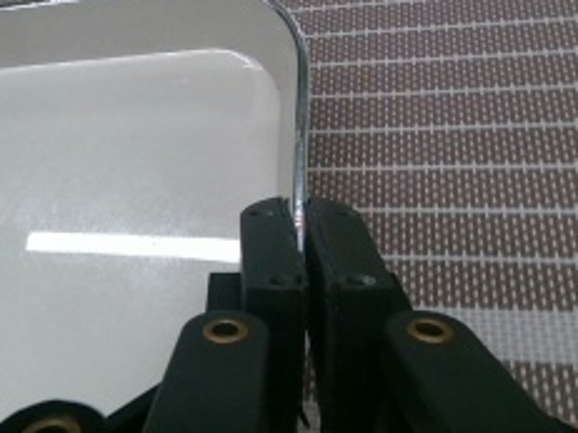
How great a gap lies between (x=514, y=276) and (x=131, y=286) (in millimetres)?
86

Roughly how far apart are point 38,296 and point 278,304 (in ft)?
0.249

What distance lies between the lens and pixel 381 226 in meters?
0.137

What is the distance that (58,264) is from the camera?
0.127 metres

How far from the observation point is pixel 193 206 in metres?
0.128

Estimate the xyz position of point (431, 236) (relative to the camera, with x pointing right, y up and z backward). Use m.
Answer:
(0.034, -0.005, -0.134)

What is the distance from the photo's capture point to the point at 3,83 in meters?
0.167

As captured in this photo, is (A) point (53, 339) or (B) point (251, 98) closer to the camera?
(A) point (53, 339)

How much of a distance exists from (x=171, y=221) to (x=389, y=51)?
86 mm

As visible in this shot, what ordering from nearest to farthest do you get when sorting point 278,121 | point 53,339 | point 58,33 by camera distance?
point 53,339, point 278,121, point 58,33

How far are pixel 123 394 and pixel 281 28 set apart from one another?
88 millimetres

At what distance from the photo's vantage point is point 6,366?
0.114 metres

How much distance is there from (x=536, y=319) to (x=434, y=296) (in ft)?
0.070

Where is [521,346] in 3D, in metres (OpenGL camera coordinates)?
(0.049, -0.027, -0.118)

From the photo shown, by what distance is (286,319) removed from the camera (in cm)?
7.4

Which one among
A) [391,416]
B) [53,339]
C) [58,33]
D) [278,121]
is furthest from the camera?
[58,33]

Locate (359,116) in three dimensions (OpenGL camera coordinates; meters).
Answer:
(0.019, 0.028, -0.155)

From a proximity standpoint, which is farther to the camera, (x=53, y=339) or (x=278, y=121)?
(x=278, y=121)

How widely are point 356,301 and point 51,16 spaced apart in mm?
136

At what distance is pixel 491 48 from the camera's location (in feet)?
0.522

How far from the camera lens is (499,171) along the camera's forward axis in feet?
0.458

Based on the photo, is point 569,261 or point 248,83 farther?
point 248,83

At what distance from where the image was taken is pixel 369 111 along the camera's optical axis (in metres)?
0.155
